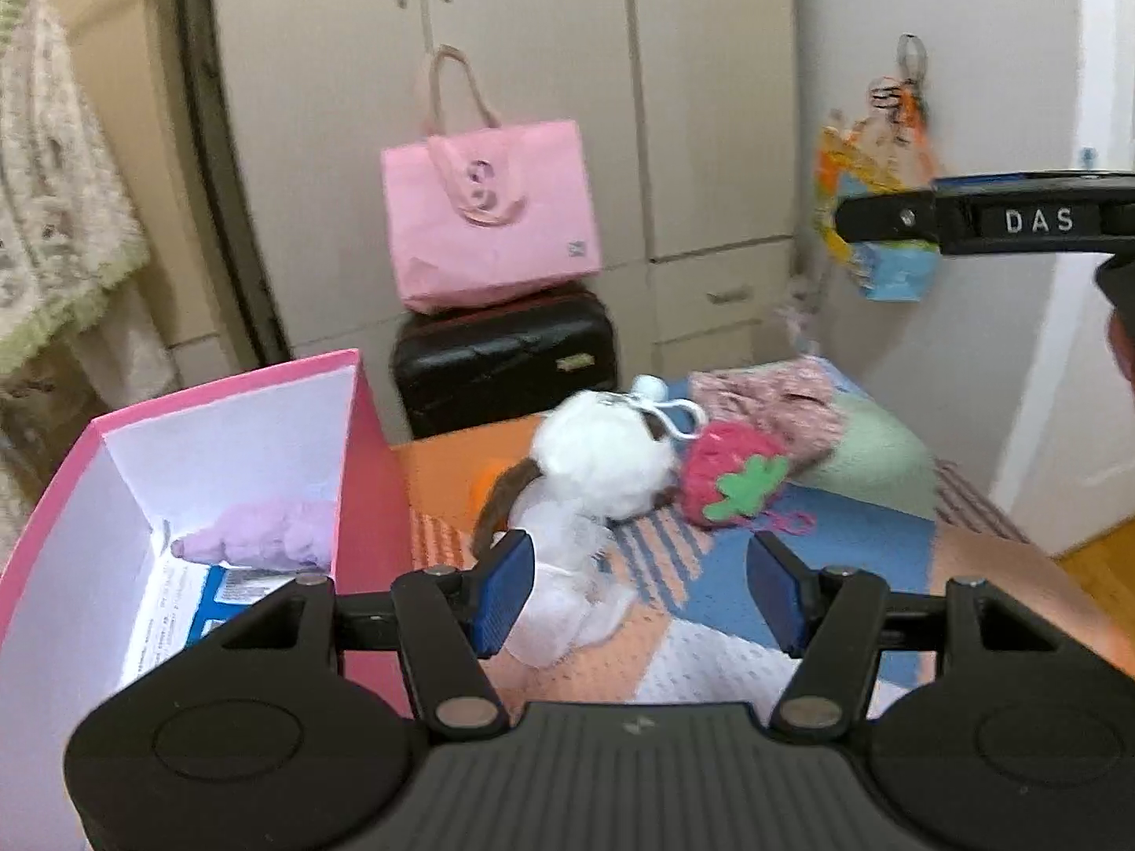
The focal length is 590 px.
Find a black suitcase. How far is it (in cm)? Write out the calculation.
Location: (464, 370)
Opposite edges: (394, 382), (614, 334)
Size in the image = √((614 − 394)² + (382 − 334)²) = 225 px
True size ≈ 34.5 cm
Distance from the camera = focal length × true size ÷ size in the image = 590 × 34.5 ÷ 225 = 90.5 cm
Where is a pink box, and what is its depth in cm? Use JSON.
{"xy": [285, 429], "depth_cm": 30.7}
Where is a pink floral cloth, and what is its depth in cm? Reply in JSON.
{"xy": [787, 398], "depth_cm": 37.5}
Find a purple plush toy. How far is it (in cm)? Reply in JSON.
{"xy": [285, 536], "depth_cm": 25.2}
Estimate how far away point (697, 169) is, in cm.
106.0
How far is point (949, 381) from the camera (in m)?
0.88
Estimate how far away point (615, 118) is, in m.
0.95
